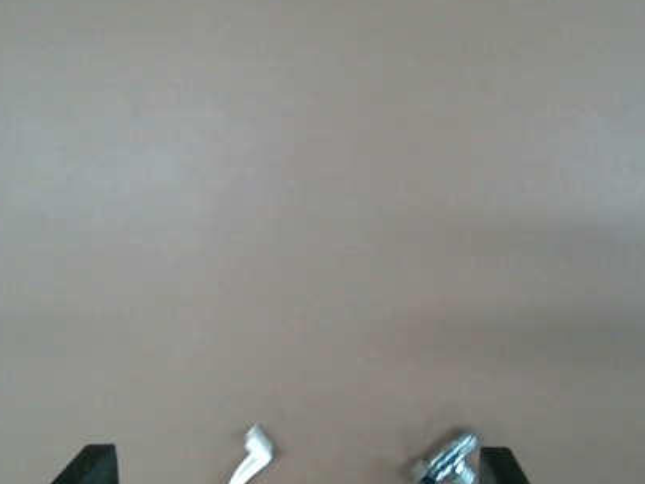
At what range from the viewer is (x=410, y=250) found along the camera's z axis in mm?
514

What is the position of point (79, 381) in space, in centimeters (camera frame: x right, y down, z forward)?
(-21.0, 12.1, 53.3)

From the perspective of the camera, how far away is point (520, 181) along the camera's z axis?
1.661ft

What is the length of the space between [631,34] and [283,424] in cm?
43.7

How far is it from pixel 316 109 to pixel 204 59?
0.101 m

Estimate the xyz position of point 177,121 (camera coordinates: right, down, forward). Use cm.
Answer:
(-12.0, -10.0, 51.3)

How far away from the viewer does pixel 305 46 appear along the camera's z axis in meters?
0.504

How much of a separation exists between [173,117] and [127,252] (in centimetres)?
12.0

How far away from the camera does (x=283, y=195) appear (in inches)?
20.25

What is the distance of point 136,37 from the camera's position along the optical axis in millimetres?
509

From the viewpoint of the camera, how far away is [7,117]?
518 millimetres

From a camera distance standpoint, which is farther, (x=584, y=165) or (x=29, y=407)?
(x=29, y=407)

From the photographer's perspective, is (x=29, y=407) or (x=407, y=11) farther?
(x=29, y=407)

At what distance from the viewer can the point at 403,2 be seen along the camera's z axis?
1.636 ft

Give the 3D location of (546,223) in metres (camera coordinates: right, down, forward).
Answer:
(0.187, -0.015, 0.508)

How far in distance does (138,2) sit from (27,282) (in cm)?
25.3

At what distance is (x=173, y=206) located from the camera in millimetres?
518

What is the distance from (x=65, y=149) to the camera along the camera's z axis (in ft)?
1.699

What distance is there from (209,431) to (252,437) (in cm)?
4.0

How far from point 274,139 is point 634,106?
0.981 feet
